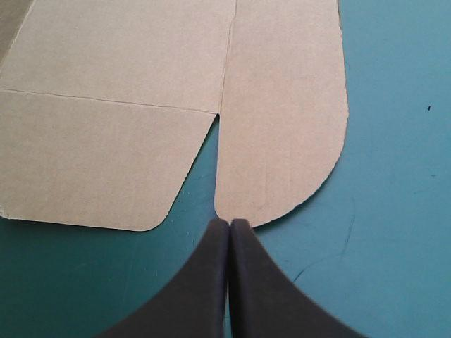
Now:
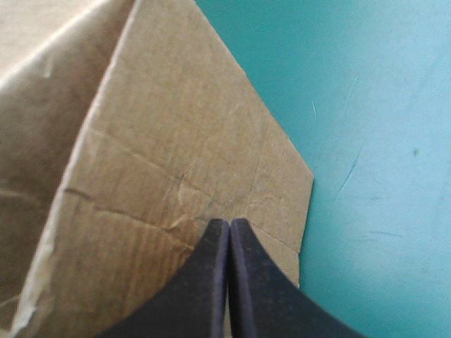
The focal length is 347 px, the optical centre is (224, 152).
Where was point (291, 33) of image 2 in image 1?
out of view
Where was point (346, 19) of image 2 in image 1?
out of view
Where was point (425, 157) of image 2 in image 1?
out of view
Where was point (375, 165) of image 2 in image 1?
[269, 0]
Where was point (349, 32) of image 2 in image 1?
out of view
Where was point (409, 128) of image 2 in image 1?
out of view
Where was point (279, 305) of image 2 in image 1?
on the gripper
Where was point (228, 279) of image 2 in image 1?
on the gripper
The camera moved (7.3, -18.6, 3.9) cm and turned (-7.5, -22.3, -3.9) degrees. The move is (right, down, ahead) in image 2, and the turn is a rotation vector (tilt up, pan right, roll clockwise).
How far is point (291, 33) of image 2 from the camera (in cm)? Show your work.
In image 1: out of view, so can't triangulate
Depth ≈ 29.4 cm
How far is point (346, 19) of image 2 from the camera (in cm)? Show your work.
In image 1: out of view, so can't triangulate
Depth ≈ 27.6 cm
